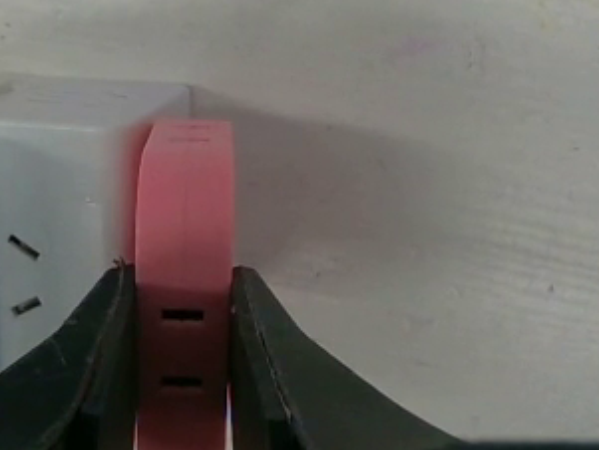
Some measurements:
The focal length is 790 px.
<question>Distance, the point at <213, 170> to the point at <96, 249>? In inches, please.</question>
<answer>1.4 inches</answer>
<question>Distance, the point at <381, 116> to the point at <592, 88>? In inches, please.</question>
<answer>1.9 inches</answer>
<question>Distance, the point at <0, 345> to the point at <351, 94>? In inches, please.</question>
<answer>4.1 inches</answer>
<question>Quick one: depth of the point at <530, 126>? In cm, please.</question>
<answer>19.9 centimetres</answer>
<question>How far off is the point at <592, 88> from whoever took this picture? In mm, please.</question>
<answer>194 millimetres</answer>
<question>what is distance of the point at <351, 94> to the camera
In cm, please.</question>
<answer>20.1 centimetres</answer>
